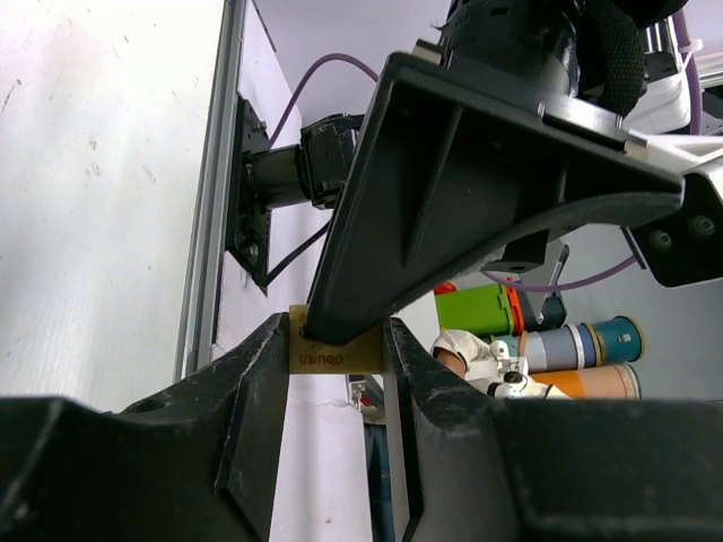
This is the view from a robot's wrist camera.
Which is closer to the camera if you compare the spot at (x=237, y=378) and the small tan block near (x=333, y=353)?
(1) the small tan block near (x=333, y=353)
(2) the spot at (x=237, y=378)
(2)
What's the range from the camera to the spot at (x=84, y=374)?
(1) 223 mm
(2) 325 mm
(1)
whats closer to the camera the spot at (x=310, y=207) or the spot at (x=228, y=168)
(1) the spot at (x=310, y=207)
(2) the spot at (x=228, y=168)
(2)
